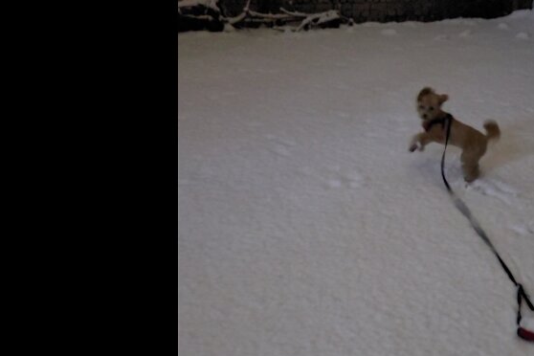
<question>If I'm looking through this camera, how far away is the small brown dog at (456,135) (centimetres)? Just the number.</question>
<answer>477.3</answer>
